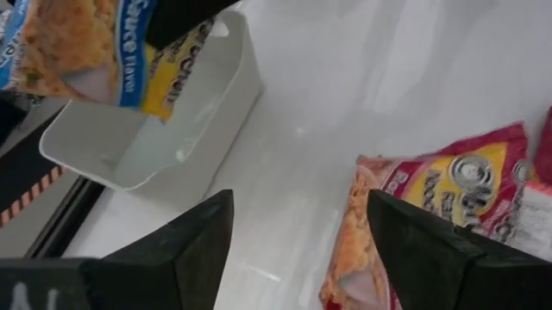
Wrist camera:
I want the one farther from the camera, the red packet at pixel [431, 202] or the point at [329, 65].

The point at [329, 65], by depth.

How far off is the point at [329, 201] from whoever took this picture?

Its depth is about 24.3cm.

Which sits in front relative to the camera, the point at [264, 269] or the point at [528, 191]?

The point at [528, 191] is the nearer one.

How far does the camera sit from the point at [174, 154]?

I'd estimate 30.1cm.

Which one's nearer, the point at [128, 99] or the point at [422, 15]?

The point at [128, 99] is closer to the camera.

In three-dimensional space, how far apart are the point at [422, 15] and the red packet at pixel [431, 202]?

Estimated: 24.9cm.

